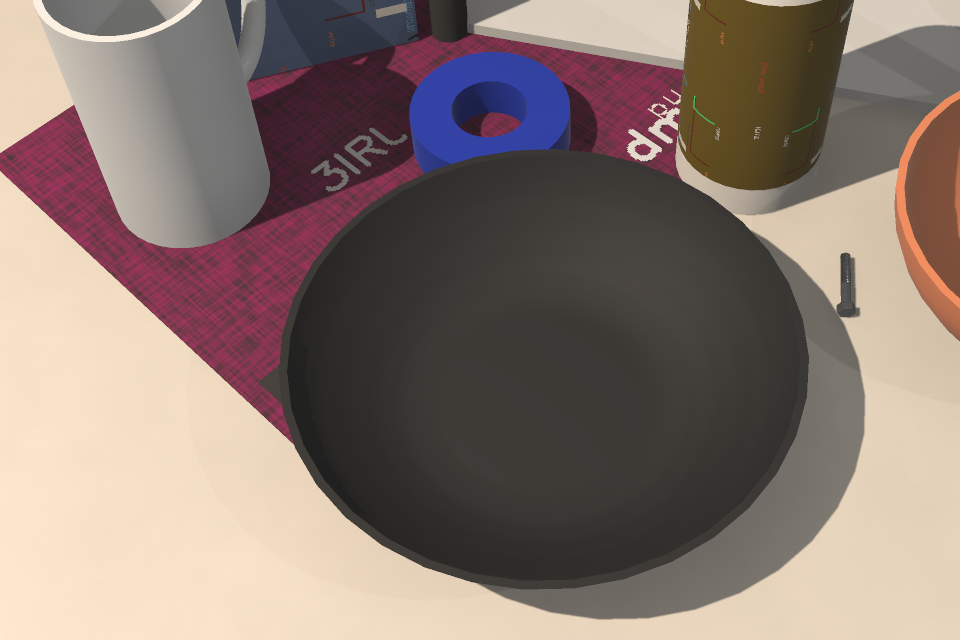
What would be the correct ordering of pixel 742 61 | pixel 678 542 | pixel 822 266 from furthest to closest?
1. pixel 822 266
2. pixel 742 61
3. pixel 678 542

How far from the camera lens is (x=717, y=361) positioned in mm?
520

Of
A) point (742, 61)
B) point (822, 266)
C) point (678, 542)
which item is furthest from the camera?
point (822, 266)

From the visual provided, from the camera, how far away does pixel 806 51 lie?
50.4 centimetres

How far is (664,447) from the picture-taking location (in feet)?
1.672

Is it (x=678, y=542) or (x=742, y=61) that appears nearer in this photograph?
(x=678, y=542)

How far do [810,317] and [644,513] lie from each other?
0.113 m

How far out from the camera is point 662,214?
541 millimetres

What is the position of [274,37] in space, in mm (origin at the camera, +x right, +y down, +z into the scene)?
(-90, -123, 618)

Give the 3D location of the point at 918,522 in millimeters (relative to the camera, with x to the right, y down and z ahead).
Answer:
(153, 70, 493)

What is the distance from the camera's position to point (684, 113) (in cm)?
56.0

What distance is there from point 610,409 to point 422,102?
6.36 inches

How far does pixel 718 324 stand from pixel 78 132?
0.963ft

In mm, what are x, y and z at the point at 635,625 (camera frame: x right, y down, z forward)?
(52, 103, 476)

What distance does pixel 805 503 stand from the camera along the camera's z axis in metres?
0.499

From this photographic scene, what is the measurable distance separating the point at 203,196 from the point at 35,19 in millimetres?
173

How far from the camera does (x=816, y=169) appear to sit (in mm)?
578

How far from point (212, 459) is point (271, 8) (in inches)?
7.96

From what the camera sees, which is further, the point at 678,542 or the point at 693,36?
the point at 693,36

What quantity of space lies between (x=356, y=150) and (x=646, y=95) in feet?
0.421

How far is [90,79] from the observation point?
505mm

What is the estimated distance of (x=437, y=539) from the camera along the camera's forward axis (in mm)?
476
